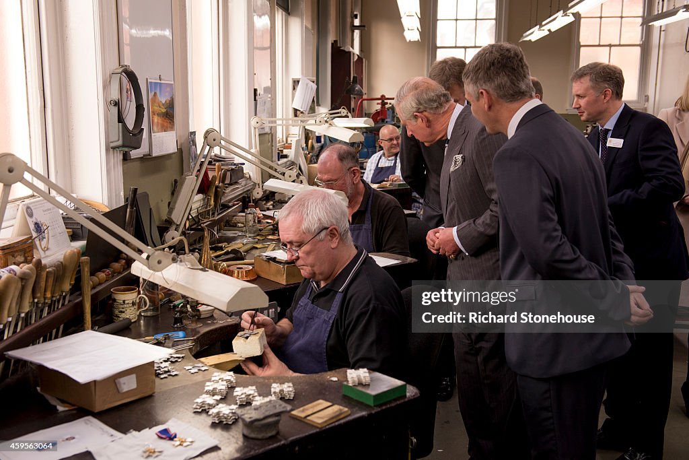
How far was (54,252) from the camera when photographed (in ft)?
8.15

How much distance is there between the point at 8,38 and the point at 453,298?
2.17 meters

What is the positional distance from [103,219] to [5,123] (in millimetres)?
1351

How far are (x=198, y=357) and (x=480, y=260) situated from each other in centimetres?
123

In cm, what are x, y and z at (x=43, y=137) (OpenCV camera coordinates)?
(-131, -40, 283)

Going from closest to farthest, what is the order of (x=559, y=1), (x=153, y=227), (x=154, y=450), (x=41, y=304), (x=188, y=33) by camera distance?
(x=154, y=450), (x=41, y=304), (x=153, y=227), (x=188, y=33), (x=559, y=1)

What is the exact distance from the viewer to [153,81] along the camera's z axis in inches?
140

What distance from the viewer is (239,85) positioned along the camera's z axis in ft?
17.2

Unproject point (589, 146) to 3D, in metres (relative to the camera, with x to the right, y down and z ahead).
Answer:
(0.81, -0.28, 2.14)

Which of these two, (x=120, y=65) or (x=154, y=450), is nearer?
(x=154, y=450)

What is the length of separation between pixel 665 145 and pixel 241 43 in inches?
129

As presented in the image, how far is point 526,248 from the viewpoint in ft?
6.58

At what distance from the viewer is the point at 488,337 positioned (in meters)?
2.69

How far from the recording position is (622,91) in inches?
137

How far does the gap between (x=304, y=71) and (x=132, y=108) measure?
515 cm

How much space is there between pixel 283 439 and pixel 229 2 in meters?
4.24

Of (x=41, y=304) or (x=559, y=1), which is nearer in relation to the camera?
(x=41, y=304)

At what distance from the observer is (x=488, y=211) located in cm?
265

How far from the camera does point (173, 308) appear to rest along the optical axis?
2.72 metres

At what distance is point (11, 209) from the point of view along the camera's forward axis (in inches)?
103

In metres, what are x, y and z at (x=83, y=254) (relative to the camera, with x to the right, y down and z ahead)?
(-1.04, 0.10, 2.58)

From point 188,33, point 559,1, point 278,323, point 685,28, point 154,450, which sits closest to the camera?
point 154,450

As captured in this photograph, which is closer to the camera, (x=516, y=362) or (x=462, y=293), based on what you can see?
(x=516, y=362)
